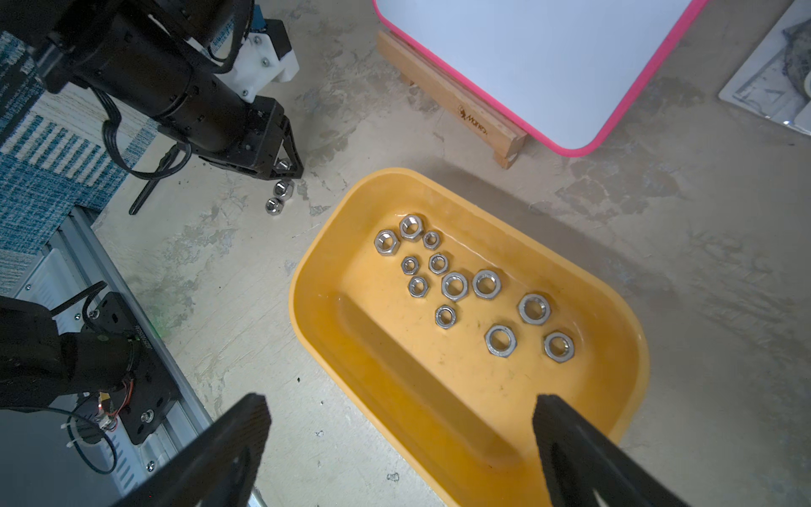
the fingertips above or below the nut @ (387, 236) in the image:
Below.
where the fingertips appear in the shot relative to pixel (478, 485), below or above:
Above.
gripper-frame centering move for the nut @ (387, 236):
0.017 m left / 0.035 m down.
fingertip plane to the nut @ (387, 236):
0.215 m.
